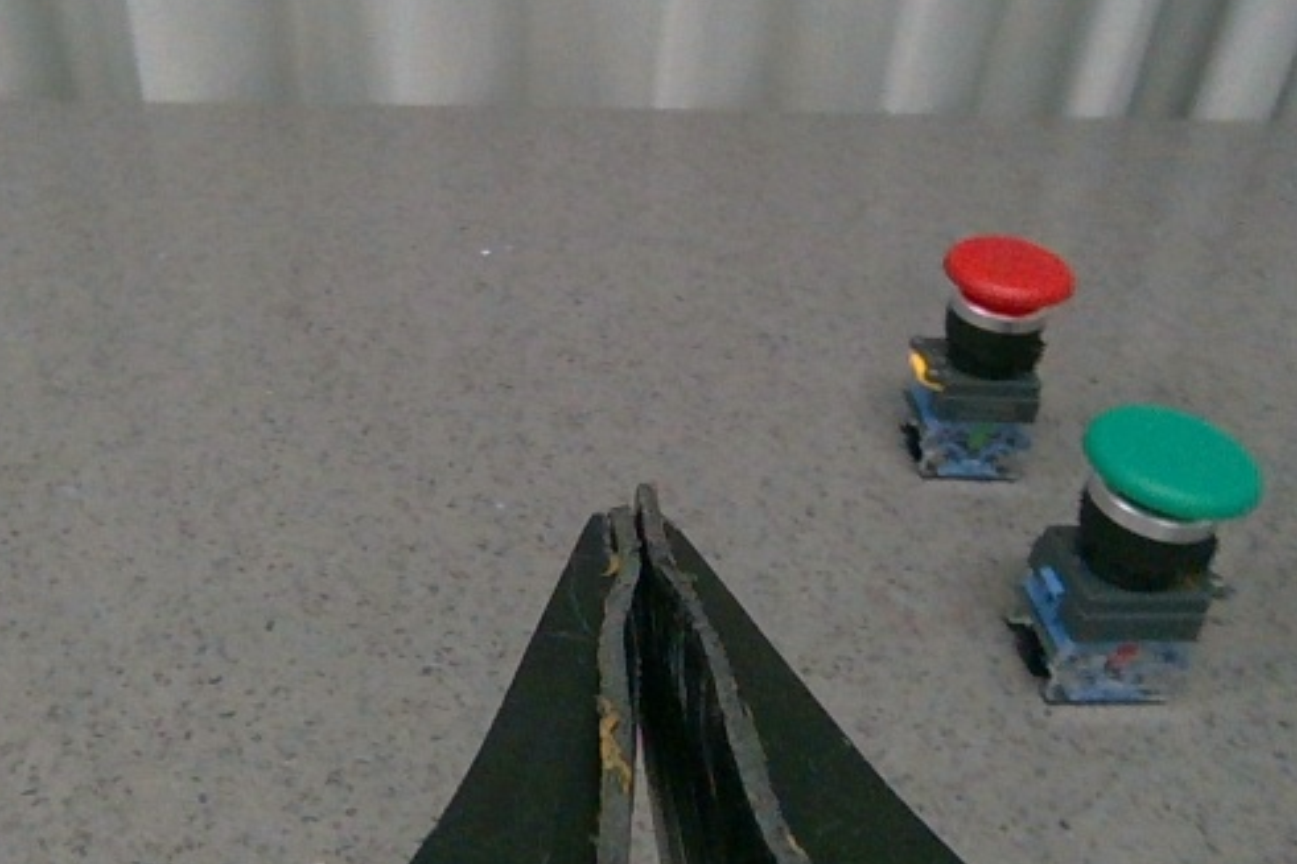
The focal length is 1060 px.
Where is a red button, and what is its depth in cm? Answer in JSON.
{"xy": [1005, 276], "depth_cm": 32.0}
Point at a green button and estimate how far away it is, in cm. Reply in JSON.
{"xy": [1158, 455], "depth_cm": 24.4}
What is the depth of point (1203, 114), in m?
0.662
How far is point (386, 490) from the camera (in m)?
0.348
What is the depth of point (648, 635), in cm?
8.2
